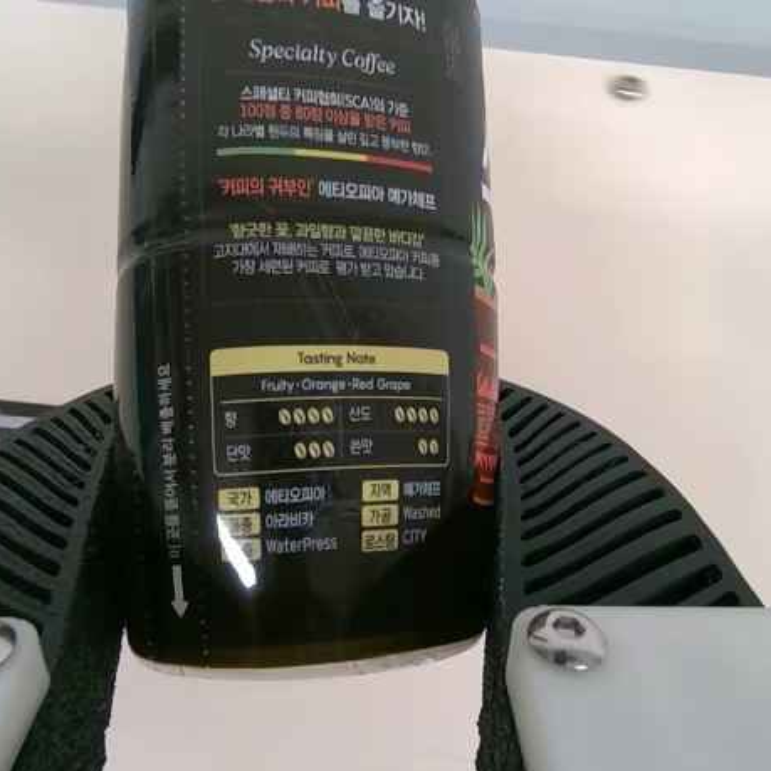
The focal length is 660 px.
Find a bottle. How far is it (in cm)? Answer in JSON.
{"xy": [311, 220], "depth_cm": 8.7}
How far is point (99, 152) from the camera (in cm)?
26.7
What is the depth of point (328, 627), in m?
0.085
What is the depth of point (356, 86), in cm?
9.1
